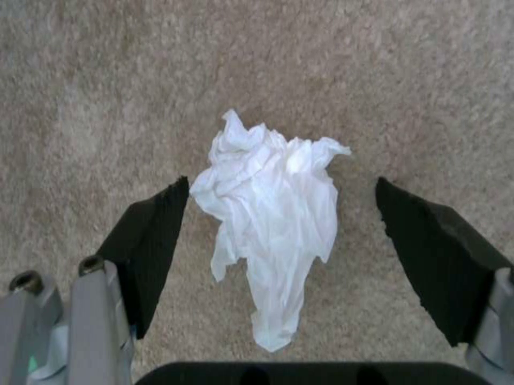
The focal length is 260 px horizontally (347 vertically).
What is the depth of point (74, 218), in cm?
18.1
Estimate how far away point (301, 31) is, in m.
0.122
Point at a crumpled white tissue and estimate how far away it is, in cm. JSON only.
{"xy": [273, 214], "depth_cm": 12.8}
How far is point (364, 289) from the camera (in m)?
0.124
